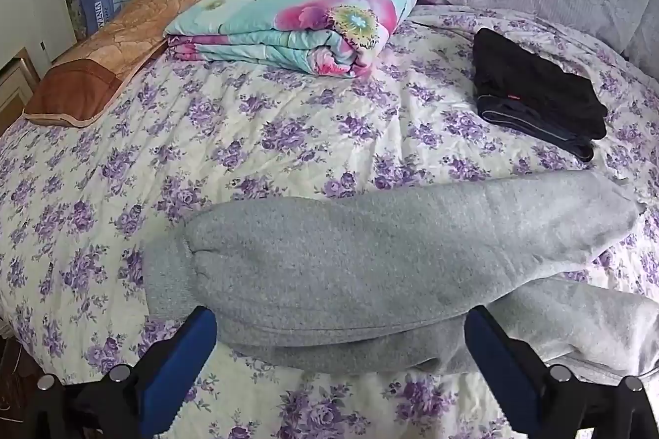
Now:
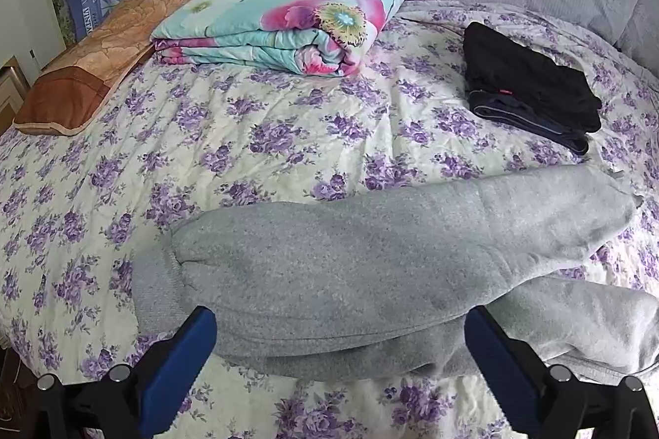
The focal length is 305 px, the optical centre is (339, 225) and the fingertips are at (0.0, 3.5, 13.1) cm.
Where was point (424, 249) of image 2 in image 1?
[431, 247]
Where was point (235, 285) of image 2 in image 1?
[247, 275]
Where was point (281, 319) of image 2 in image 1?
[292, 310]
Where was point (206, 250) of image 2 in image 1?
[219, 240]
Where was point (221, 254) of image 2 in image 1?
[234, 244]
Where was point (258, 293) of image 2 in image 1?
[269, 284]
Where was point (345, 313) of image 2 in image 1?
[354, 305]
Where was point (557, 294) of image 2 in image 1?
[560, 295]
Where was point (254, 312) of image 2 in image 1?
[265, 302]
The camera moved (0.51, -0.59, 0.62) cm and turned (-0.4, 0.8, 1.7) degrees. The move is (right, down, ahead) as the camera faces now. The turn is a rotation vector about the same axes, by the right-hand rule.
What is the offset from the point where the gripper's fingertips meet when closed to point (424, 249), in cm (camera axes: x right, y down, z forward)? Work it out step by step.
Same point in image 1: (431, 247)
Lens distortion: small
With the camera's turn undone = (431, 247) rotated by (0.4, -0.8, -1.7) degrees = (427, 242)
Disparity in y = 242 - 249 = -7 px, too small to triangulate
Estimated depth ~ 25.2 cm
Right of the camera ~ 7.2 cm
Down from the camera ~ 2.1 cm
From the fingertips = (right, down, depth) - fingertips = (7.2, 2.1, 25.2) - (0.0, 3.5, 13.1) = (7.2, -1.4, 12.1) cm
Is that point where the fingertips would close? no
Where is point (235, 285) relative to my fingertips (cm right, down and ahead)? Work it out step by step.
Same point in image 1: (247, 275)
Lens distortion: small
With the camera's turn undone = (247, 275) rotated by (0.4, -0.8, -1.7) degrees = (244, 276)
Disparity in x = 244 - 235 = 9 px, too small to triangulate
Estimated depth ~ 19.7 cm
Right of the camera ~ -7.1 cm
Down from the camera ~ 4.1 cm
From the fingertips = (right, down, depth) - fingertips = (-7.1, 4.1, 19.7) - (0.0, 3.5, 13.1) = (-7.1, 0.6, 6.6) cm
Is that point where the fingertips would close? no
